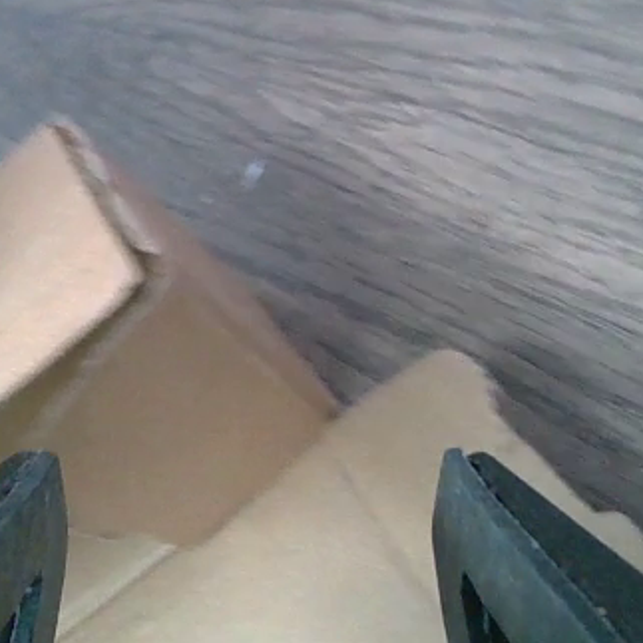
Q1. The box at (74,325) closer than 120 mm to the fingertips? Format: JSON
A1. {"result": true}

